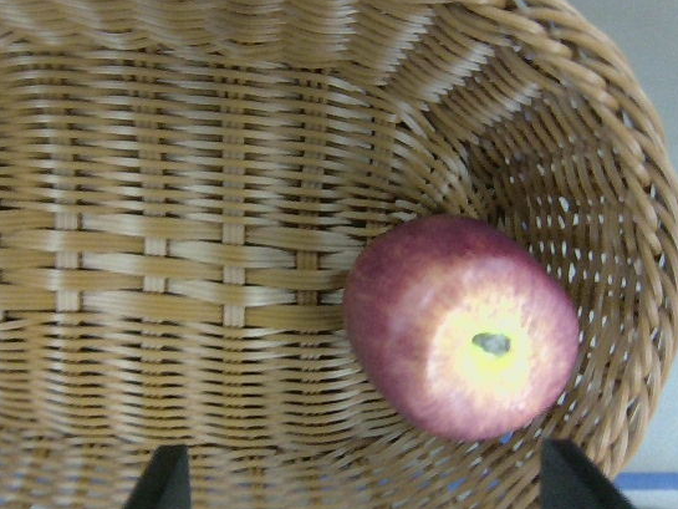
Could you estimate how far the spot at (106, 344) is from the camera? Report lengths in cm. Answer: 23.6
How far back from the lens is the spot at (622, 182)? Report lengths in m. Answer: 0.193
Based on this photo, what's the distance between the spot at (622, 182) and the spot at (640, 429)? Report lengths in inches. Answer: 3.4
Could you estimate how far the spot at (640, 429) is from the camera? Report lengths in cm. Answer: 20.3
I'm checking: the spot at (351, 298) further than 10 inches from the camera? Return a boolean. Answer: False
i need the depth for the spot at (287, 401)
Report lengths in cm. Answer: 25.1
